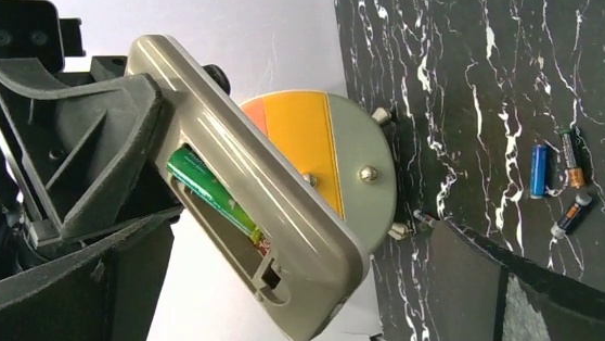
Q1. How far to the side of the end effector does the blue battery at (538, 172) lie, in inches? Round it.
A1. right: 7 inches

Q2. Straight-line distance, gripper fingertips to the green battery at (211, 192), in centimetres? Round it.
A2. approx. 3 centimetres

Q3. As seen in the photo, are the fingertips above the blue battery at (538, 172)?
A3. no

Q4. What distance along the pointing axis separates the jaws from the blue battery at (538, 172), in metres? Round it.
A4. approx. 0.16 metres

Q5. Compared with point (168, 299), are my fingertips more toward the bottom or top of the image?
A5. top

